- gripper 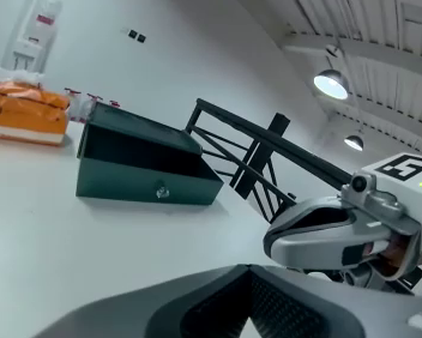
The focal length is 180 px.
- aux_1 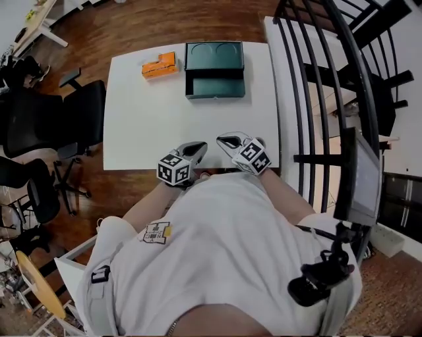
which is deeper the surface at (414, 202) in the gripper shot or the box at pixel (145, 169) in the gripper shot box at pixel (145, 169) in the gripper shot
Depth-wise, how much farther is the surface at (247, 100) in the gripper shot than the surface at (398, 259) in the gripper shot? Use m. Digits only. 3.04
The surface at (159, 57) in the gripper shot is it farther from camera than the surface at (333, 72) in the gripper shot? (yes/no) yes
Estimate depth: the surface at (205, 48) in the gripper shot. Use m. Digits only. 2.52
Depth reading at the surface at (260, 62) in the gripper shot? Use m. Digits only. 2.99
